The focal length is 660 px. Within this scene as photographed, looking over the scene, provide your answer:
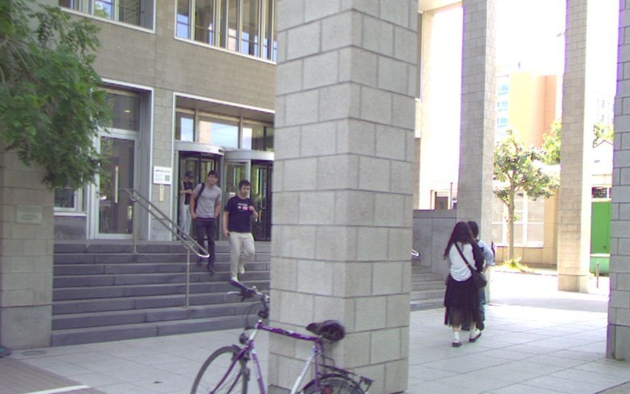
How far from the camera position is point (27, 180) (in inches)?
307

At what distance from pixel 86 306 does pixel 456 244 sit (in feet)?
17.0

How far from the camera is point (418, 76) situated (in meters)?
4.38

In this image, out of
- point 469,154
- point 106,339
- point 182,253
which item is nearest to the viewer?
point 106,339

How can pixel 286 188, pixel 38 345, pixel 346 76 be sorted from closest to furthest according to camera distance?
pixel 346 76 → pixel 286 188 → pixel 38 345

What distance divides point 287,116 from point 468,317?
18.6 feet

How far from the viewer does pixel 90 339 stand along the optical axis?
328 inches

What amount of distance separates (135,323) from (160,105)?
25.0 ft

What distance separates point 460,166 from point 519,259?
63.9 feet

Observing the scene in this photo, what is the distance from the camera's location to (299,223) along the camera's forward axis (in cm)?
411

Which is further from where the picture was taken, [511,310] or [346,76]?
[511,310]

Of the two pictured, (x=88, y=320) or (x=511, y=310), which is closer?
(x=88, y=320)

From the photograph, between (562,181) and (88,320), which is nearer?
(88,320)

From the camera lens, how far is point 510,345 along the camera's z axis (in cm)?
885

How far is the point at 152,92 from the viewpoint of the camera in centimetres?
1544

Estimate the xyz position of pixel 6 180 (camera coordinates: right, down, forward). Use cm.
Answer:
(-370, -20, 760)

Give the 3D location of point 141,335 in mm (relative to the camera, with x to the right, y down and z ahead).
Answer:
(-2417, 1847, 8885)

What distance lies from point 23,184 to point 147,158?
25.3ft

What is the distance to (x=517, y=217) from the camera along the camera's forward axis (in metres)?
41.1

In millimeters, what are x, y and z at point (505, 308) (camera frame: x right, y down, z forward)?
(3929, 2247, 14210)

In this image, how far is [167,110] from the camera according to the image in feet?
51.5

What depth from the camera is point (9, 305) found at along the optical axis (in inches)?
298

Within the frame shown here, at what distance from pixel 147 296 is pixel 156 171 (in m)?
6.05
